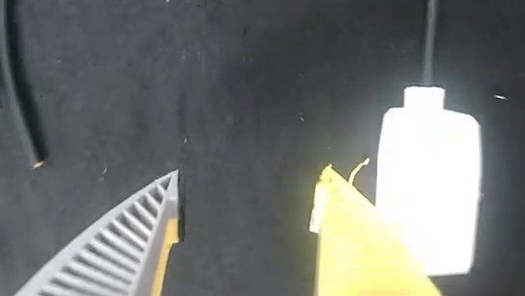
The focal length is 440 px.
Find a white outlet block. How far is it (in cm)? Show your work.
Location: (430, 187)
Opposite edges: (376, 178), (480, 183)
Size in the image = √((480 − 376)² + (183 − 178)²) = 104 px
Real size ≈ 3.5 cm
Depth = focal length × real size / size in the image = 440 × 3.5 / 104 = 14.8 cm
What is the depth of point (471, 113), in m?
0.147
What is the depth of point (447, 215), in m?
0.153
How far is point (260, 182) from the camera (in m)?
0.157
